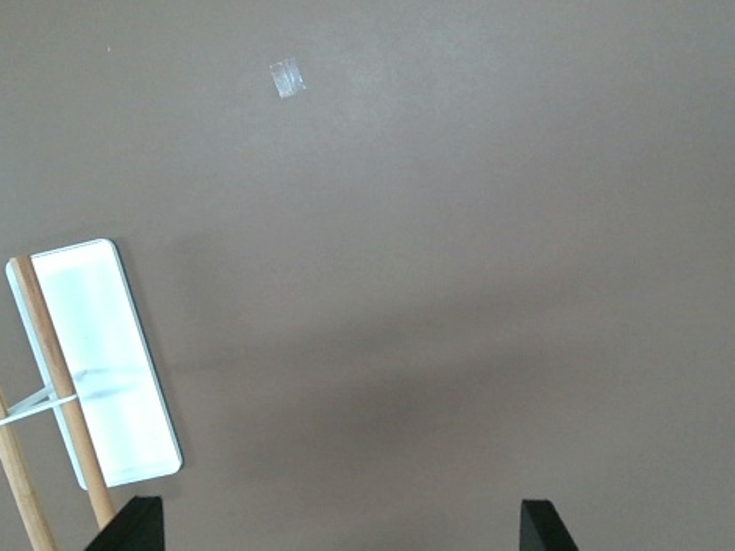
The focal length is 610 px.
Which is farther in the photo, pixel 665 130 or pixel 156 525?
pixel 665 130

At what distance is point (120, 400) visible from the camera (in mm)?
596

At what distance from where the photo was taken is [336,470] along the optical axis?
1.979ft

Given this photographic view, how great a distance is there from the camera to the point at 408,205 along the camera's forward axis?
0.559m

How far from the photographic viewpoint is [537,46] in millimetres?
532

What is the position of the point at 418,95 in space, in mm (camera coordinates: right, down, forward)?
(46, -161, 543)

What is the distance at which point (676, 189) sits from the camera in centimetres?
54.6

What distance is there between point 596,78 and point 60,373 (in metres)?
0.518

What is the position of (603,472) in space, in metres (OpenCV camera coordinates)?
(0.235, 0.196, 0.592)

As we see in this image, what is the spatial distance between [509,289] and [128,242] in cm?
36.1

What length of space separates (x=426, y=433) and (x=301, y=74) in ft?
1.176

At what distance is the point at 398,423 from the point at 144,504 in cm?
46.7

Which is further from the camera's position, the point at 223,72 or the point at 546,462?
the point at 546,462

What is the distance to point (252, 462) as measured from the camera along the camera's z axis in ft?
1.987

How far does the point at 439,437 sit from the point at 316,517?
0.497 feet

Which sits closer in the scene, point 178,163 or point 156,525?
point 156,525

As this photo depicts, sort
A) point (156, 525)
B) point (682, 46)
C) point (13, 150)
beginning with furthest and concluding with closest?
point (13, 150)
point (682, 46)
point (156, 525)

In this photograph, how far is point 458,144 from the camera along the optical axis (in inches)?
21.57

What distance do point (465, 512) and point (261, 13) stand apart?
51.4 cm

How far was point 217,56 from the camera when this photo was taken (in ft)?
1.786

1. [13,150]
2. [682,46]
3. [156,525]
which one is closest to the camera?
[156,525]

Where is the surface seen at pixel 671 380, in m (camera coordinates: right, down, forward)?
(0.294, 0.101, 0.574)

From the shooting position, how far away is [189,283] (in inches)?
22.78
